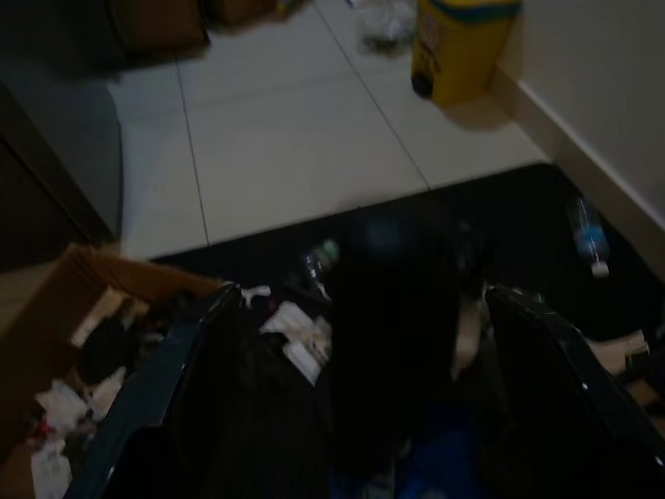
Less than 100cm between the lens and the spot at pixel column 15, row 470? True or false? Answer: true
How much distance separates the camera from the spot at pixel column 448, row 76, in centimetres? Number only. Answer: 96.6
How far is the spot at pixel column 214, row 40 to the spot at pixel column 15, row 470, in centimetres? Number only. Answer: 114.4
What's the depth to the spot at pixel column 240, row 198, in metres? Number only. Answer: 0.860
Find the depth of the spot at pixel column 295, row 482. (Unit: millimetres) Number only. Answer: 550
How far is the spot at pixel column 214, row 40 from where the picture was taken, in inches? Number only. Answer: 47.9
